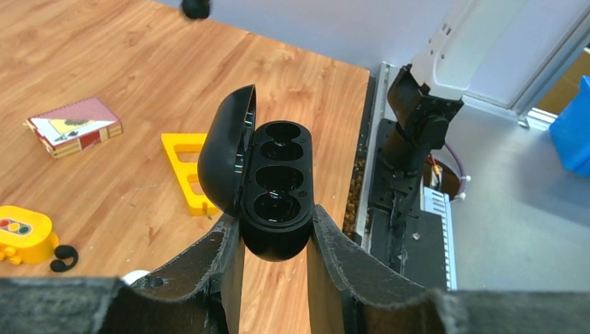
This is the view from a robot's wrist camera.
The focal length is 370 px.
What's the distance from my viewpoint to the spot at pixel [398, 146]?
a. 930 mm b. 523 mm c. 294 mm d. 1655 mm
b.
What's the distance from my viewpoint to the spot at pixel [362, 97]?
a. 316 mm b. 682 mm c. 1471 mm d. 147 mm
b.
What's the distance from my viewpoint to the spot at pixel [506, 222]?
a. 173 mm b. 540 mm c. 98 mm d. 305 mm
b.
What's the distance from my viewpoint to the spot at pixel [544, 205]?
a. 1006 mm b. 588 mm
b.
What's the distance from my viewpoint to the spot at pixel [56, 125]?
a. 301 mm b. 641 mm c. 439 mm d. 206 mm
c.
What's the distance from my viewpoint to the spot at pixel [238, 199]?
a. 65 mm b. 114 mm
b.
